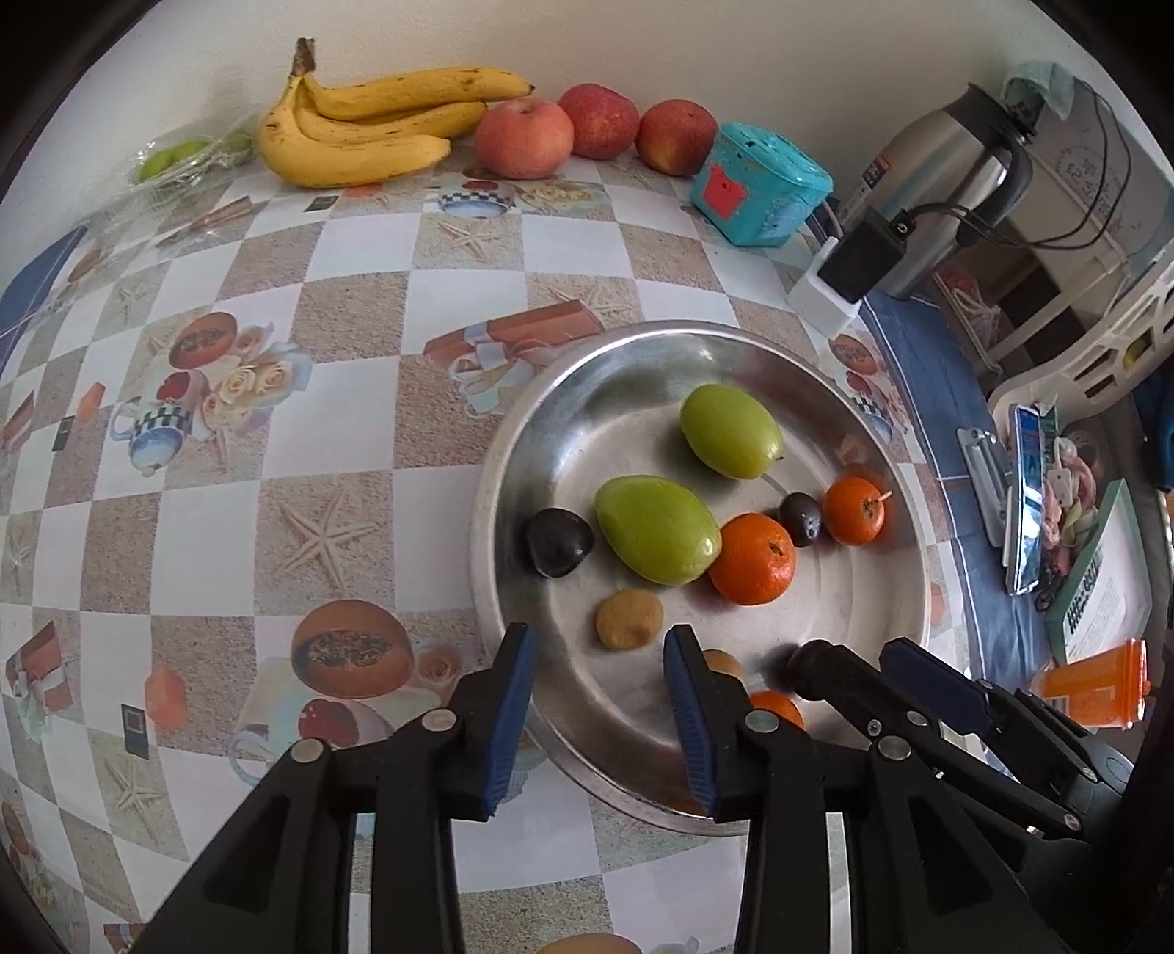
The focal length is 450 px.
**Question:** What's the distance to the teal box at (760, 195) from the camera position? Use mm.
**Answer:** About 247 millimeters

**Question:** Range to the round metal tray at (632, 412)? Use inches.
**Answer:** About 8.4 inches

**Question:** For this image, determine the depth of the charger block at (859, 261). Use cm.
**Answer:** About 23.5 centimeters

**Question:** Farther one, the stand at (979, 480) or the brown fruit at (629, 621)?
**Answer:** The stand

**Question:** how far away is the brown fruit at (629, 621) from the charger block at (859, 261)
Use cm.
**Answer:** About 28.2 centimeters

